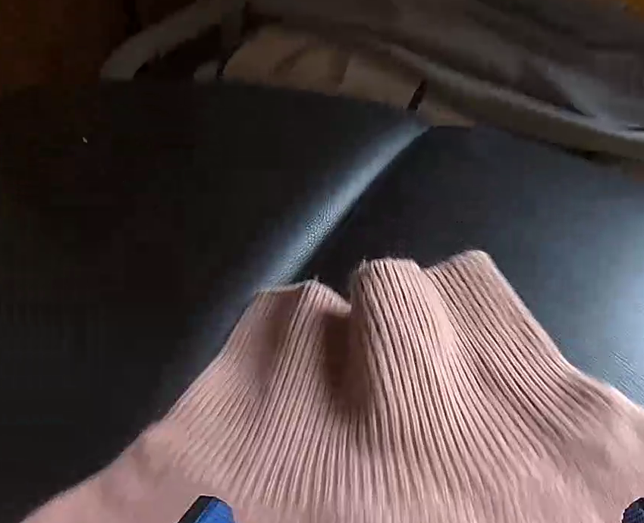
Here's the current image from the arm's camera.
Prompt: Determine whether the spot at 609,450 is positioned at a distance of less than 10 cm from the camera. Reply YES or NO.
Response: NO.

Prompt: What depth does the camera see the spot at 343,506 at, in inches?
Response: 8 in.

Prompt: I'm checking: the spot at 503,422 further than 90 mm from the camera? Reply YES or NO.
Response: YES.

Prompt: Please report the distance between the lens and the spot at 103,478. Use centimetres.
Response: 24 cm.

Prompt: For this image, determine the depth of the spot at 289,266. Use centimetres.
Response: 34 cm.

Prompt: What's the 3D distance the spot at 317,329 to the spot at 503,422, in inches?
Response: 5 in.

